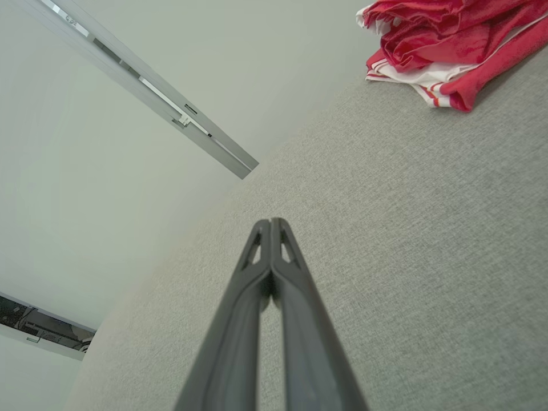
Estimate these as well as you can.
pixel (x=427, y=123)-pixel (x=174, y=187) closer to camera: pixel (x=427, y=123)
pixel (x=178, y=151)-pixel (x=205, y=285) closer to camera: pixel (x=205, y=285)
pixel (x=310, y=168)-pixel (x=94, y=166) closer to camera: pixel (x=310, y=168)
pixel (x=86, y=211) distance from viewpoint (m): 0.86
